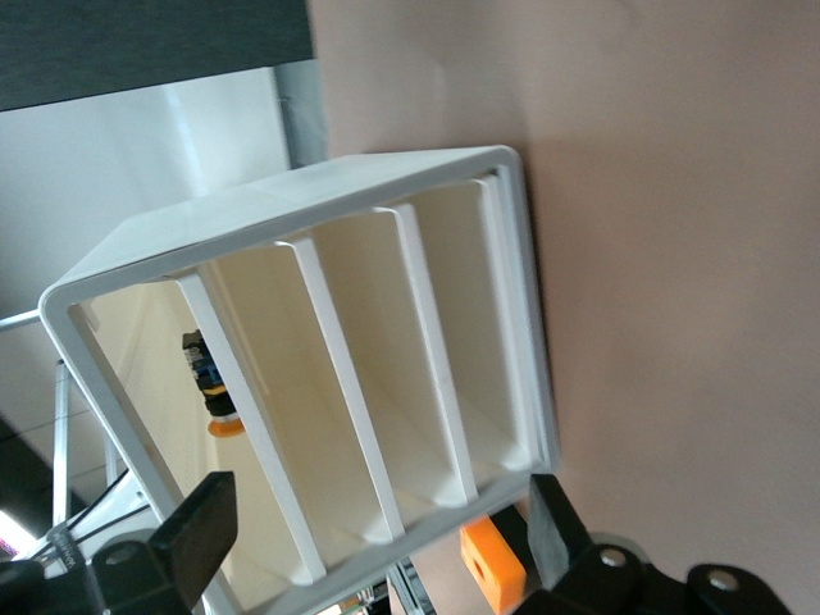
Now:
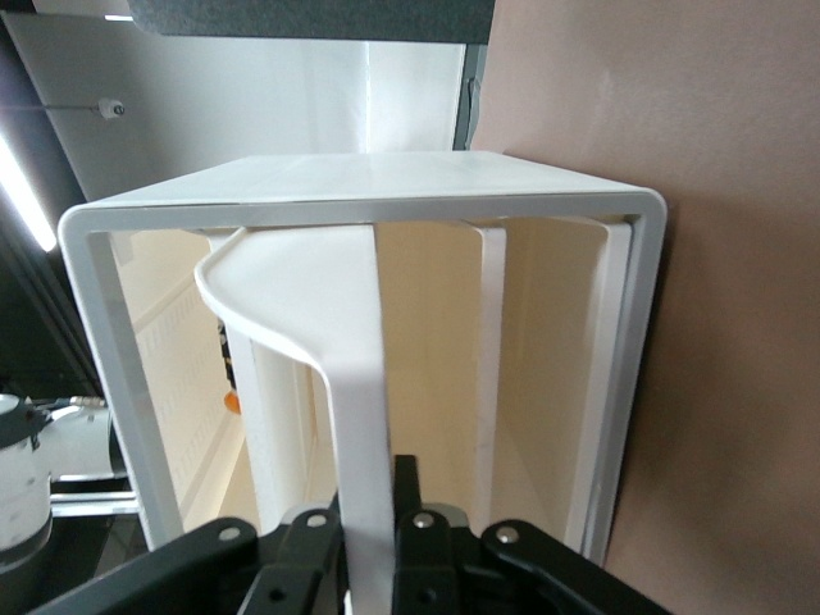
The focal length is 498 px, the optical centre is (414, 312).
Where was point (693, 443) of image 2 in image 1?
[592, 314]
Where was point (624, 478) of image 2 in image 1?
[554, 367]
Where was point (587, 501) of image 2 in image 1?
[534, 397]
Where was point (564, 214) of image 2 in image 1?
[450, 179]
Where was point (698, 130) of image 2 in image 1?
[521, 93]
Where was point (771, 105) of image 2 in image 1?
[563, 66]
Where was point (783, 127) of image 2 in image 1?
[575, 79]
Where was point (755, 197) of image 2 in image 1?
[574, 129]
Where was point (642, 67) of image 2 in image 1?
[464, 56]
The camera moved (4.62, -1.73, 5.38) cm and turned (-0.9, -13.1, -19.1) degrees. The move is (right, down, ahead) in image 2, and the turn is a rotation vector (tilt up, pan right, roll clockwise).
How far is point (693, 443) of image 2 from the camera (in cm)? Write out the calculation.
Match in image 1: (592, 314)
Lens distortion: small
With the camera's turn undone = (592, 314) rotated by (0.9, 13.1, 19.1) degrees = (721, 391)
Shift in y = 391 − 443 = -52 px
Pixels from centre = 391 − 312 = 79 px
Depth = (focal length × move down − pixels from centre × move ahead) / shift = (498 × (-1.73) − 79 × 5.38) / (-52) = (-861.54 − 425.02) / (-52) = -1286.56 / (-52) = 24.7 cm
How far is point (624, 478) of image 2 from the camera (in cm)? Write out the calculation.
Match in image 1: (554, 367)
Lens distortion: small
With the camera's turn undone = (554, 367) rotated by (0.9, 13.1, 19.1) degrees = (657, 430)
Shift in y = 430 − 478 = -48 px
Pixels from centre = 430 − 312 = 118 px
Depth = (focal length × move down − pixels from centre × move ahead) / shift = (498 × (-1.73) − 118 × 5.38) / (-48) = (-861.54 − 634.84) / (-48) = -1496.38 / (-48) = 31.2 cm
